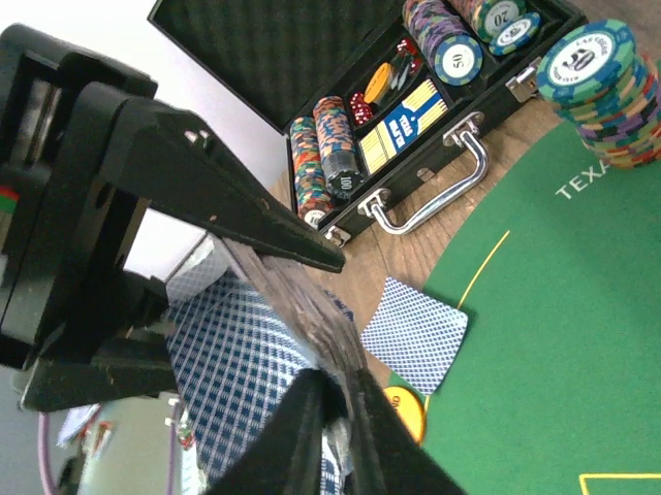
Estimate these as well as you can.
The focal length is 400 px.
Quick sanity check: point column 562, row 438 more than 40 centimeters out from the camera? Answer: No.
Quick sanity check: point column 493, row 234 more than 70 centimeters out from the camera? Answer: No.
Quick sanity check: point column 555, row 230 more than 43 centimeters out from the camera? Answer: No.
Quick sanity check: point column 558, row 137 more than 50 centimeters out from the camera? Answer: No.
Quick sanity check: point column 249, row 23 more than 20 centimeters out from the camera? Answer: Yes.
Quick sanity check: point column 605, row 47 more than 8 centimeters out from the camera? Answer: Yes.
